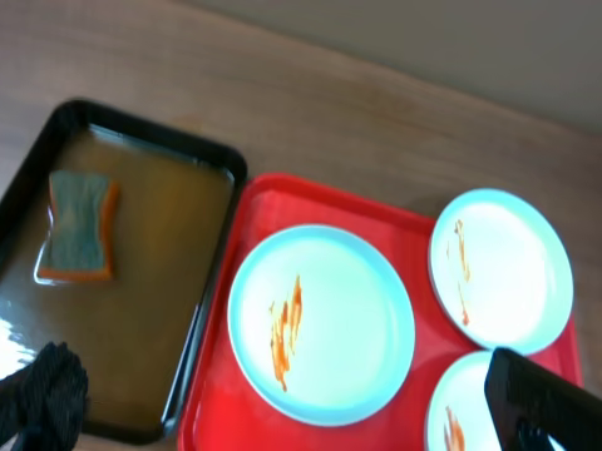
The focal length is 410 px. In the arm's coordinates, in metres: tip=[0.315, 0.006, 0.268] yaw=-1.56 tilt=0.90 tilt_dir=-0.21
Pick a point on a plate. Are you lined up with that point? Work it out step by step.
Plate: pixel (349, 350)
Where the gripper would land if lowered vertically: (194, 395)
Offset right in the picture ≈ 0.143 m
Offset up in the picture ≈ 0.043 m
Picture right, in the arm's axes = (cos(yaw), sin(yaw)) = (cos(-1.56), sin(-1.56)) = (0.011, -1.000)
Picture up, in the arm's axes = (-sin(yaw), cos(yaw)) = (1.000, 0.011)
Move = offset right · picture right + offset up · picture up = 0.143 · (0.011, -1.000) + 0.043 · (1.000, 0.011) = (0.045, -0.143) m
New position = tip + move = (0.315, 0.006) + (0.045, -0.143) = (0.360, -0.137) m
Distance to move = √(0.045² + (-0.143)²) = 0.150 m
Lined up (within 0.02 m)? 0.150 ≥ 0.02, so no
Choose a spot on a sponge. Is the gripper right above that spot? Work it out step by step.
Sponge: pixel (84, 193)
Where the gripper would land if lowered vertically: (194, 395)
Offset right in the picture ≈ -0.111 m
Offset up in the picture ≈ 0.160 m
Picture right, in the arm's axes = (cos(yaw), sin(yaw)) = (cos(-1.56), sin(-1.56)) = (0.011, -1.000)
Picture up, in the arm's axes = (-sin(yaw), cos(yaw)) = (1.000, 0.011)
Move = offset right · picture right + offset up · picture up = -0.111 · (0.011, -1.000) + 0.160 · (1.000, 0.011) = (0.159, 0.113) m
New position = tip + move = (0.315, 0.006) + (0.159, 0.113) = (0.474, 0.119) m
Distance to move = √(0.159² + 0.113²) = 0.195 m
Lined up (within 0.02 m)? 0.195 ≥ 0.02, so no
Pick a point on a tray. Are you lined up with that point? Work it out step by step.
Tray: pixel (231, 421)
Where the gripper would land if lowered vertically: (194, 395)
Offset right in the picture ≈ 0.033 m
Offset up in the picture ≈ -0.019 m
Picture right, in the arm's axes = (cos(yaw), sin(yaw)) = (cos(-1.56), sin(-1.56)) = (0.011, -1.000)
Picture up, in the arm's axes = (-sin(yaw), cos(yaw)) = (1.000, 0.011)
Move = offset right · picture right + offset up · picture up = 0.033 · (0.011, -1.000) + (-0.019) · (1.000, 0.011) = (-0.019, -0.033) m
New position = tip + move = (0.315, 0.006) + (-0.019, -0.033) = (0.296, -0.027) m
Distance to move = √((-0.019)² + (-0.033)²) = 0.038 m
Lined up (within 0.02 m)? 0.038 ≥ 0.02, so no
